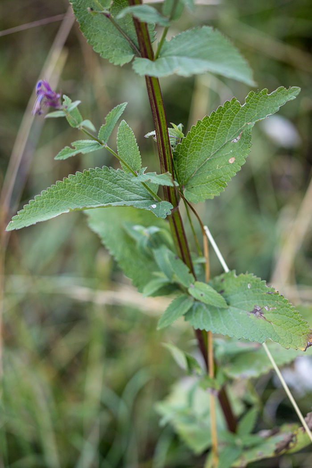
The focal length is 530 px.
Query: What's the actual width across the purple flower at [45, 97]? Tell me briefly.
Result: Around 1.0 cm across.
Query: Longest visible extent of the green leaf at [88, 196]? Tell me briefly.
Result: Roughly 7.2 cm at its longest.
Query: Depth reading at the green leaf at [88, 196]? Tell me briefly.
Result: 24.5 cm or so.
